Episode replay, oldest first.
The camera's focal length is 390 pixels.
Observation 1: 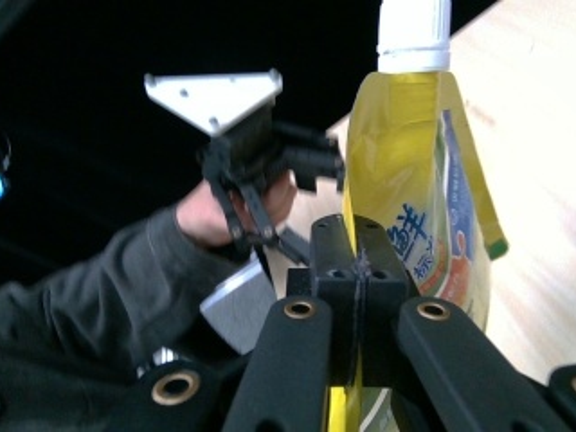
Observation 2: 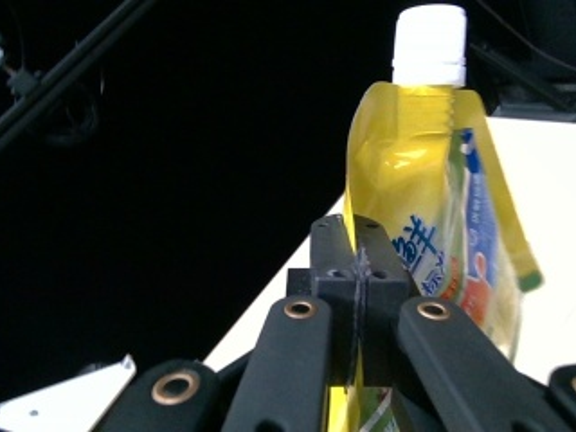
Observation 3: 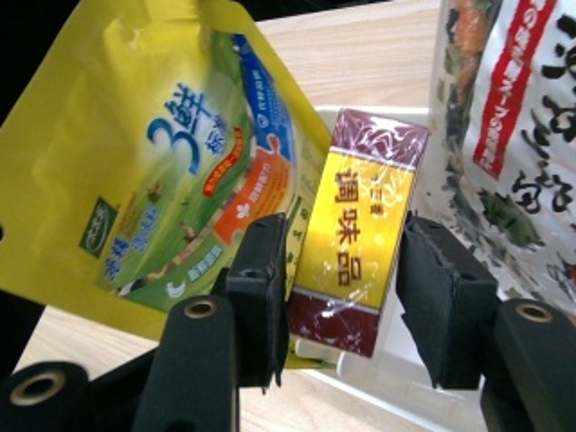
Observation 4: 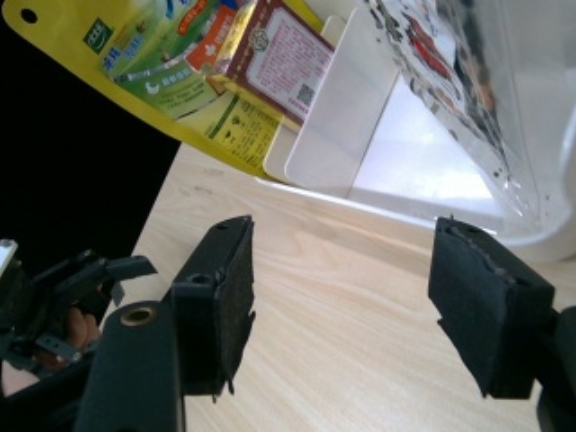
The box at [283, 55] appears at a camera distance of 23.7cm.
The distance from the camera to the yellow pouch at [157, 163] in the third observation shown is 14.3cm.
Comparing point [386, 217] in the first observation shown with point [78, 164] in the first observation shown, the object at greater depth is point [78, 164] in the first observation shown.
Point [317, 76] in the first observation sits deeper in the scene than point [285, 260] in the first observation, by 61.4cm.
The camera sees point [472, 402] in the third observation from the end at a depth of 5.0cm.
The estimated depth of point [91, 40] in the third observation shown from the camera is 12.4cm.
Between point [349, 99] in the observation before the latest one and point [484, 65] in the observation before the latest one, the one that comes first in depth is point [484, 65] in the observation before the latest one.
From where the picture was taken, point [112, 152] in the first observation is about 105.8cm away.
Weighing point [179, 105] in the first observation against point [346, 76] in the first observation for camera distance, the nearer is point [179, 105] in the first observation.
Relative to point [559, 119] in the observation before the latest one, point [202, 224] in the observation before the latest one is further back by 5.2cm.
